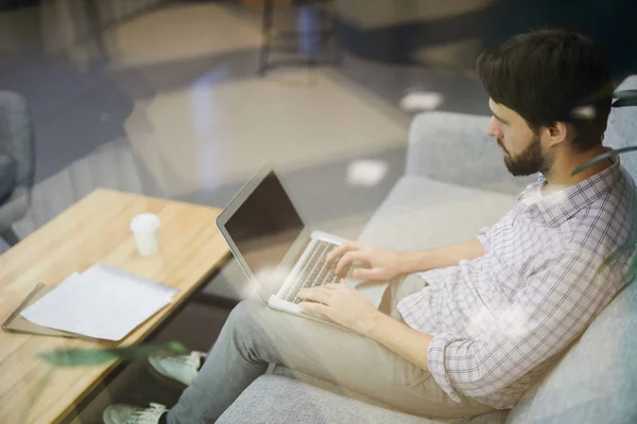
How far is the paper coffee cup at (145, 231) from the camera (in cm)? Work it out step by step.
Edges: (145, 212), (145, 256)
True span ≈ 12.0 cm
Span in pixels = 256 - 212 = 44 px
Focal length ≈ 620 px
Distance from the camera = focal length · true span / span in pixels = 620 · 12.0 / 44 = 169.1 cm
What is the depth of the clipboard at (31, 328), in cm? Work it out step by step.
Edges: (2, 329), (95, 339)
True span ≈ 21.6 cm
Span in pixels = √((95 - 2)² + (339 - 329)²) = 94 px
Distance from the camera = focal length · true span / span in pixels = 620 · 21.6 / 94 = 142.5 cm
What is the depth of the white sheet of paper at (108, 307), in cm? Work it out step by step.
Edges: (20, 313), (177, 289)
True span ≈ 39.1 cm
Span in pixels = √((177 - 20)² + (313 - 289)²) = 159 px
Distance from the camera = focal length · true span / span in pixels = 620 · 39.1 / 159 = 152.5 cm
